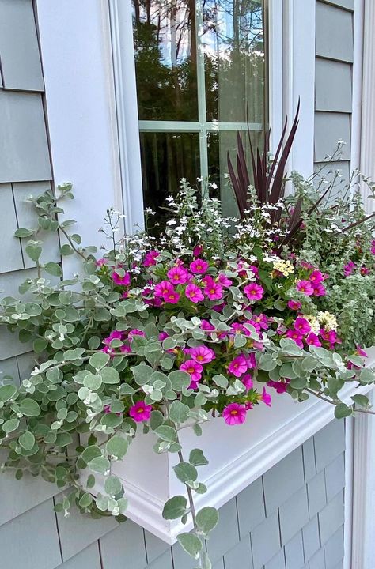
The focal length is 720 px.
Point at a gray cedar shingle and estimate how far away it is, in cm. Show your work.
Location: (32, 221)
Opposite edges: (23, 182), (47, 261)
Apparent size = sqrt((47 - 23)^2 + (261 - 182)^2) = 83 px
Real size: about 14.2 cm
Distance = focal length * real size / apparent size = 720 * 14.2 / 83 = 123.2 cm
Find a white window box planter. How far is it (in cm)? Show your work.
Location: (221, 455)
Opposite edges: (93, 491), (369, 386)
Apparent size = sqrt((369 - 93)^2 + (491 - 386)^2) = 295 px
Real size: about 52.3 cm
Distance = focal length * real size / apparent size = 720 * 52.3 / 295 = 127.6 cm
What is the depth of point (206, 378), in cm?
115.3
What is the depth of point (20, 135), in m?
1.20
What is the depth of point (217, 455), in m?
1.27
